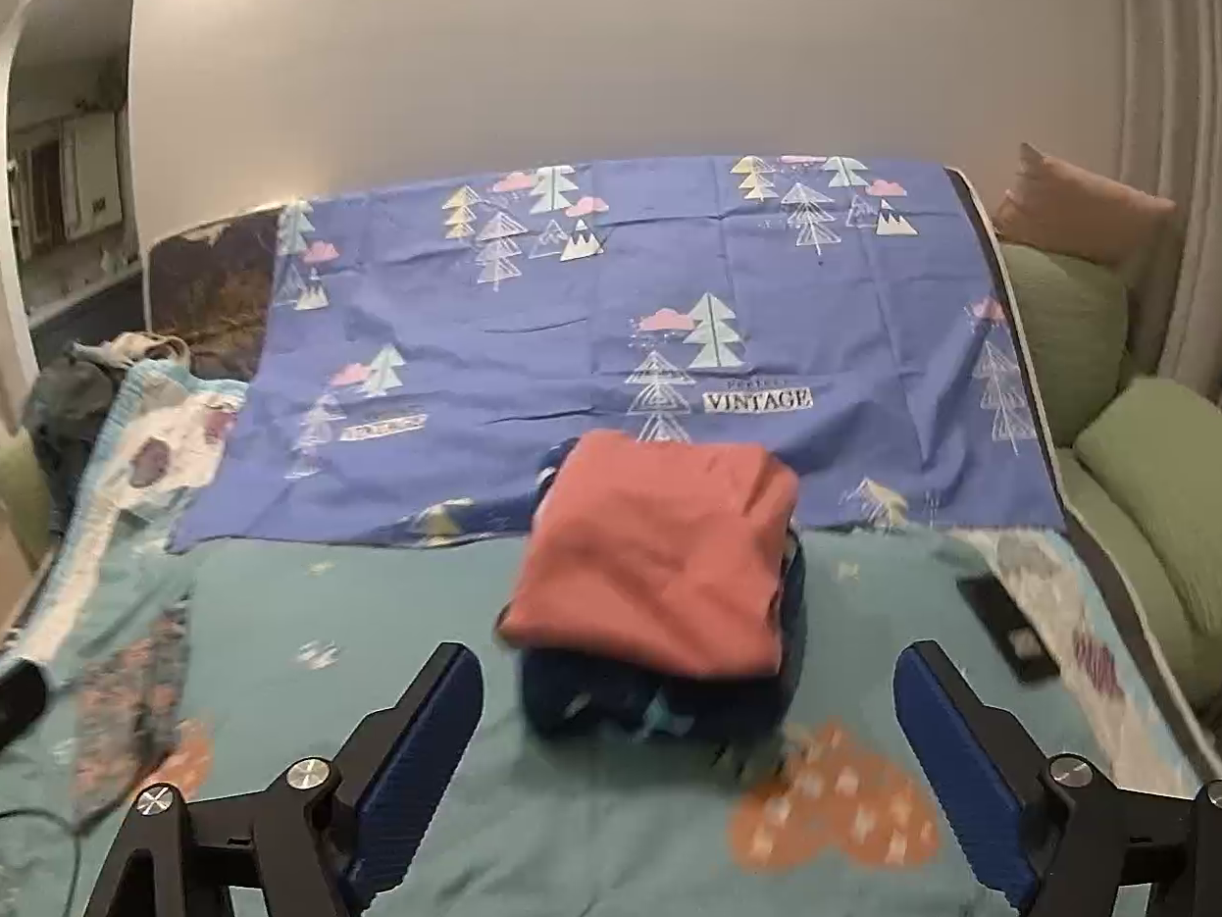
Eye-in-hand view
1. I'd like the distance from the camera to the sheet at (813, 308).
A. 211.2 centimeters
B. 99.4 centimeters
B. 99.4 centimeters
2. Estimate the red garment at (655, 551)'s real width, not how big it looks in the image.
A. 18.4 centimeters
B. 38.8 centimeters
A. 18.4 centimeters
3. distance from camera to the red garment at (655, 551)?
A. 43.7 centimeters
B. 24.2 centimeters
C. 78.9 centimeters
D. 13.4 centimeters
A. 43.7 centimeters
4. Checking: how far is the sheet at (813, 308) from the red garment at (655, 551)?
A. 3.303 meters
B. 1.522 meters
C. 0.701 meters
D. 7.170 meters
C. 0.701 meters
